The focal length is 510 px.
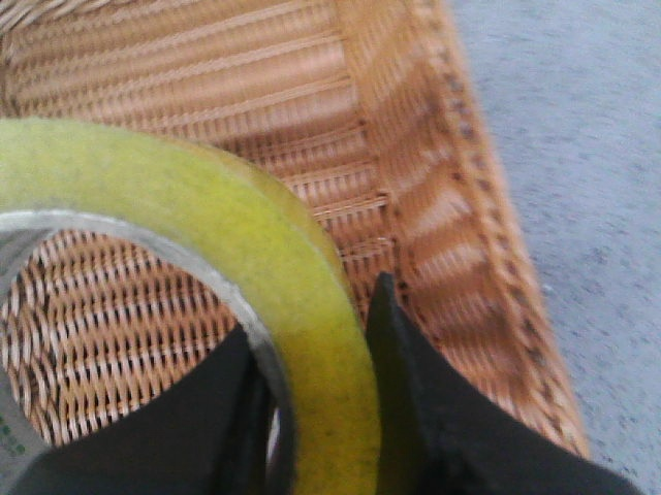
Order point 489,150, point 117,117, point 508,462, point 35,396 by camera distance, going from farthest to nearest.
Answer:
point 117,117 → point 35,396 → point 489,150 → point 508,462

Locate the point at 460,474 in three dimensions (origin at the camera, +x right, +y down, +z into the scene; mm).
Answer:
(15, 30, 61)

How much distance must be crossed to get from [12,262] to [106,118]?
15.6 centimetres

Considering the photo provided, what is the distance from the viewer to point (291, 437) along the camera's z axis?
92 mm

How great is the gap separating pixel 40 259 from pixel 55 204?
194 millimetres

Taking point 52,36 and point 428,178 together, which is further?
point 52,36

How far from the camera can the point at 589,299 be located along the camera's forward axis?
0.251m

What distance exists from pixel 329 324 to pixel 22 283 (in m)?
0.210

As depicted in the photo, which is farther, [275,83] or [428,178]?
[275,83]

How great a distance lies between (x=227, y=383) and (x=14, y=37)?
0.265 meters

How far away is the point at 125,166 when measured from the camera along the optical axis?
8.3cm

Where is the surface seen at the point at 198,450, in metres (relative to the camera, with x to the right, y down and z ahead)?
(-0.016, 0.027, 0.061)

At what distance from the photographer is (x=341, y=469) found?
0.094 meters

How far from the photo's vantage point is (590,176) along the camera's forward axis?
261 millimetres

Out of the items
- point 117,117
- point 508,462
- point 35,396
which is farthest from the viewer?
point 117,117

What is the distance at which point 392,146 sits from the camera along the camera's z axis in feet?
0.766

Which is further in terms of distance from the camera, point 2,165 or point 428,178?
point 428,178

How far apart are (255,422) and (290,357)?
0.012 m

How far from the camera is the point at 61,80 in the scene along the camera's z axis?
26.5 cm

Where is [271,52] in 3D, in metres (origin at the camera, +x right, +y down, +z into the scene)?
(-0.031, -0.089, 0.262)

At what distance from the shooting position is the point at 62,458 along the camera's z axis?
0.061 metres

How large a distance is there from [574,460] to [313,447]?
1.76 inches

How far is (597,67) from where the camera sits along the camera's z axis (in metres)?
0.270
